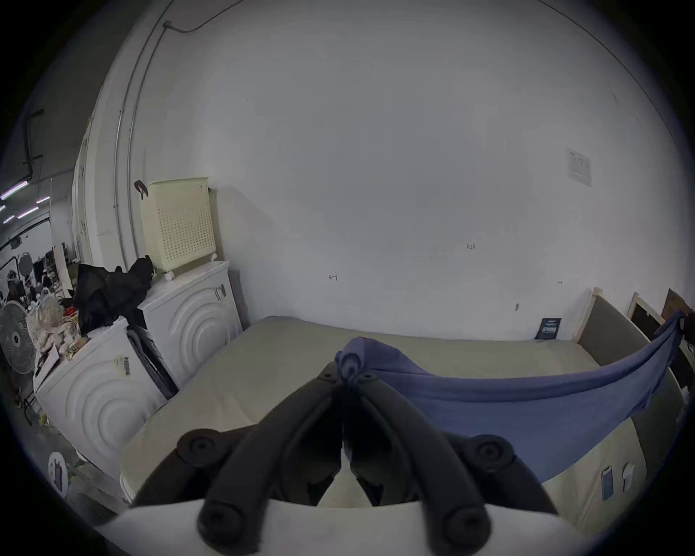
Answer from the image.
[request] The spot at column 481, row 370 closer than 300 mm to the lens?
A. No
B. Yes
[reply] A. No
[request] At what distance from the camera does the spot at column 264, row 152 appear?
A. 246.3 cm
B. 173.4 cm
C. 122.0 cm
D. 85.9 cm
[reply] D. 85.9 cm
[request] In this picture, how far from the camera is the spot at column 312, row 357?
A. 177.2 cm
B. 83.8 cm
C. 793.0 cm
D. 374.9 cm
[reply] B. 83.8 cm
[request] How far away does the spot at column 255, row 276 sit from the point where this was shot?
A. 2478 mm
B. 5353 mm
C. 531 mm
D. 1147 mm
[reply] D. 1147 mm
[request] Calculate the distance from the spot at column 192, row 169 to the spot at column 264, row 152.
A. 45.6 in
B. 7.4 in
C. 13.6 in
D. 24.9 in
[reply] D. 24.9 in
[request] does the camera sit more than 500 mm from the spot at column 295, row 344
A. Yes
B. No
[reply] A. Yes
